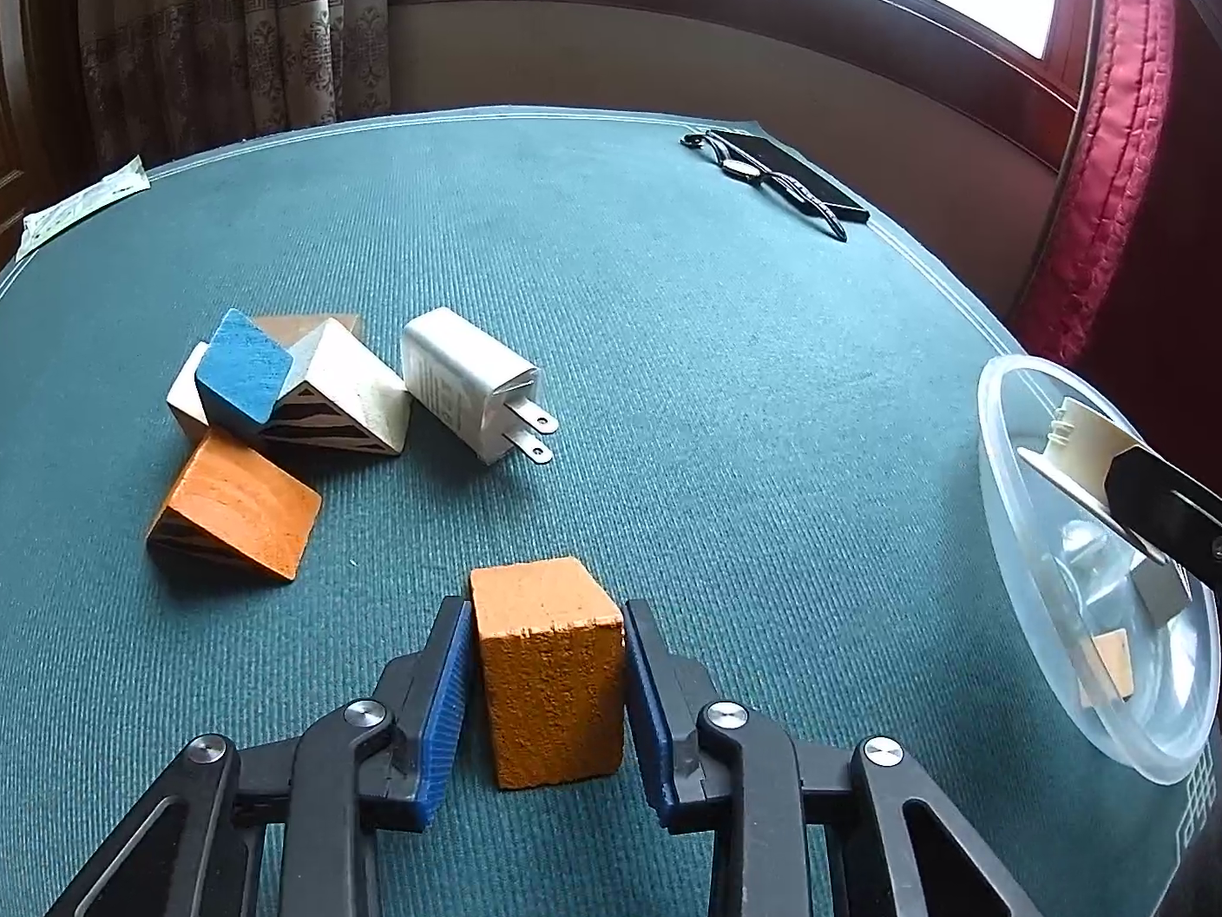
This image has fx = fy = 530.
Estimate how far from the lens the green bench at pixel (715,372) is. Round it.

That's 0.20 m.

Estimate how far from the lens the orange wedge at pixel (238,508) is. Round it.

That's 0.13 m.

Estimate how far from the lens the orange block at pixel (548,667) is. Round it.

That's 0.10 m.

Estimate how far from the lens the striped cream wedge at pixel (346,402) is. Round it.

That's 0.15 m.

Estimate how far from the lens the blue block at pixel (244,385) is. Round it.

That's 0.13 m.

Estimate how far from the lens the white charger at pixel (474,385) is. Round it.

That's 0.14 m.

